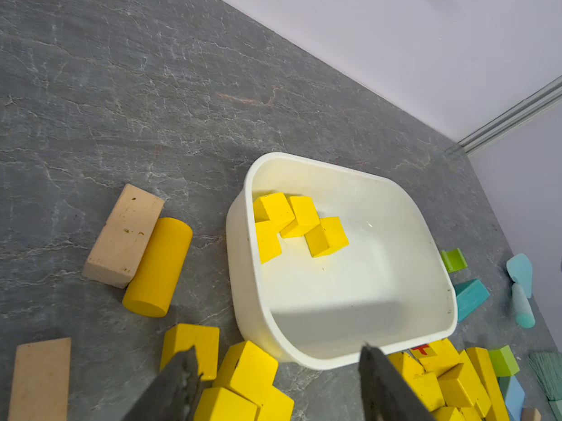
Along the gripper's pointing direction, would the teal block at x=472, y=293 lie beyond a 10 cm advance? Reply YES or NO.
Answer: YES
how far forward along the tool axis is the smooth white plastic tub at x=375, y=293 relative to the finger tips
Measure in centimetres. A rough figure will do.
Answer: Roughly 21 cm
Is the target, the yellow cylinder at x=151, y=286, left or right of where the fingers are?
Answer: Left
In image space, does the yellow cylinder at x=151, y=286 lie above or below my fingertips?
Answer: Above
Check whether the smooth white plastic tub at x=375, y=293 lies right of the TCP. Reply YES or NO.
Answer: YES
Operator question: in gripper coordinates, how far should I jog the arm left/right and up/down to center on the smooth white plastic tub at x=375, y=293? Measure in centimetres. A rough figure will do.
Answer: Right 12 cm; down 17 cm
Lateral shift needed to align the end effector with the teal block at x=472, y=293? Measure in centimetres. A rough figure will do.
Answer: Right 28 cm
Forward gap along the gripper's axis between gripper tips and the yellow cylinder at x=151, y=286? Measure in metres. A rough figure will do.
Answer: Roughly 0.09 m
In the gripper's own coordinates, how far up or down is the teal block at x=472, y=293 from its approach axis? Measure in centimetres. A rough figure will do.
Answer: Down 22 cm
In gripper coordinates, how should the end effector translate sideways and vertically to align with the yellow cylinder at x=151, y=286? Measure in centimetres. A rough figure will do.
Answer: Left 8 cm; down 5 cm
